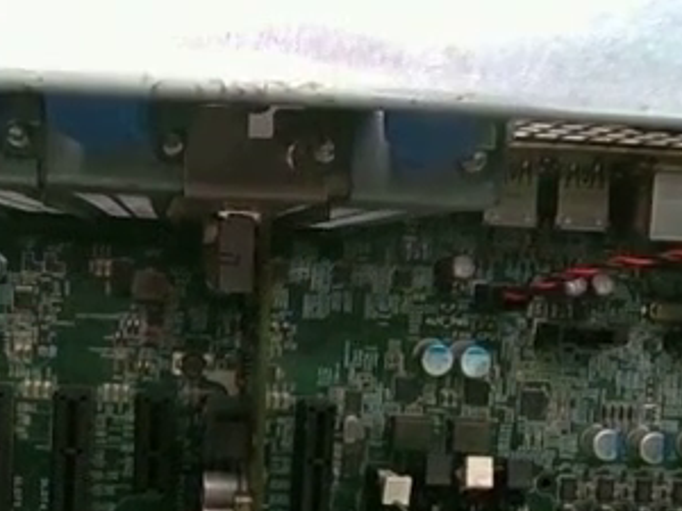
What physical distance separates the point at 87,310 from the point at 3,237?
0.092 feet

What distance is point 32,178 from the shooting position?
0.380ft

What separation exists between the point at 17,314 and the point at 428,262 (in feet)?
0.35

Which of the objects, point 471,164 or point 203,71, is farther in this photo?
point 471,164

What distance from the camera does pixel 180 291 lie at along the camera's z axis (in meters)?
0.23

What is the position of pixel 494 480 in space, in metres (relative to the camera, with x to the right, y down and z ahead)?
(0.038, 0.056, 0.226)

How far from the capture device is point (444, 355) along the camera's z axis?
0.750 feet

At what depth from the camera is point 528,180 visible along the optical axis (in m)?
0.22

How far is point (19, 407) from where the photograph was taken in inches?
8.55

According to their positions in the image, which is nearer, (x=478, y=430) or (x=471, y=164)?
(x=471, y=164)

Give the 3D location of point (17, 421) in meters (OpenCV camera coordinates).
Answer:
(-0.082, 0.042, 0.217)

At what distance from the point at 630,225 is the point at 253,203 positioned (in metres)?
0.13

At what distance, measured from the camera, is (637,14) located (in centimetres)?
8.5

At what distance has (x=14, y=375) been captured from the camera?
21.7cm

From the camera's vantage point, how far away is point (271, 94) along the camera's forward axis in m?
0.08

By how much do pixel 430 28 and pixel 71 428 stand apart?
0.535 feet

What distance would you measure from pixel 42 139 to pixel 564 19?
67mm

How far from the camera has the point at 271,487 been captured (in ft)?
0.75

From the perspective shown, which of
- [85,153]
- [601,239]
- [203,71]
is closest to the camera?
[203,71]

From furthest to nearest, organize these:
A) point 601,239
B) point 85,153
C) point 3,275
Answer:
point 601,239 > point 3,275 > point 85,153

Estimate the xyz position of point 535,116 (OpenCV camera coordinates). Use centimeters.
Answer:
(1.7, -1.2, 8.5)

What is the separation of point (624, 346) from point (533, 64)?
176mm
